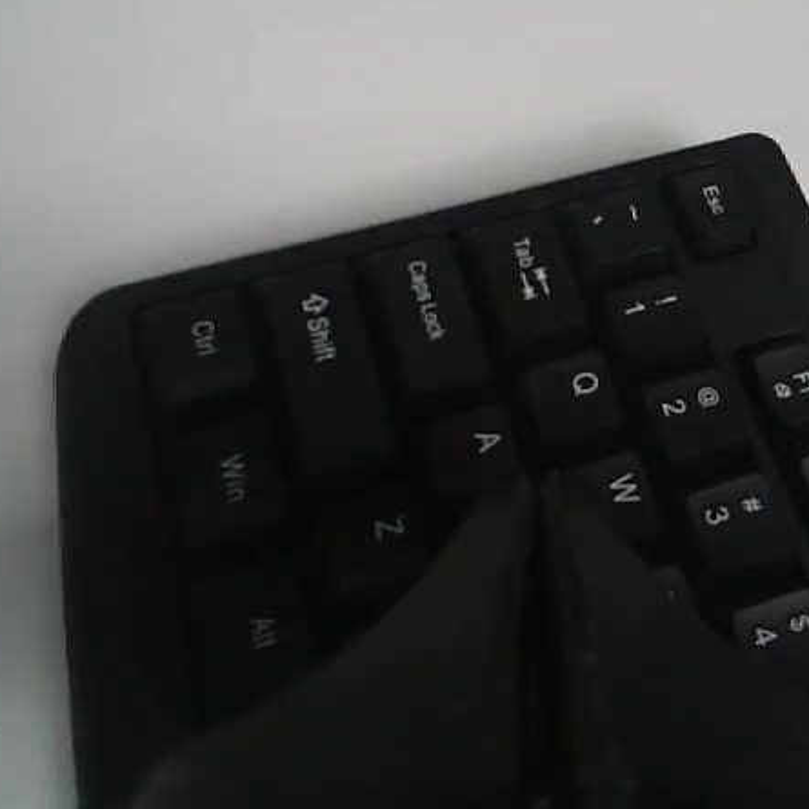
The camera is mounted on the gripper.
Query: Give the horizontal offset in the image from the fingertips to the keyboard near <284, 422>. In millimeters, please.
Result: left 41
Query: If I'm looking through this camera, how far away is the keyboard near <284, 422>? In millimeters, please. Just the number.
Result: 148
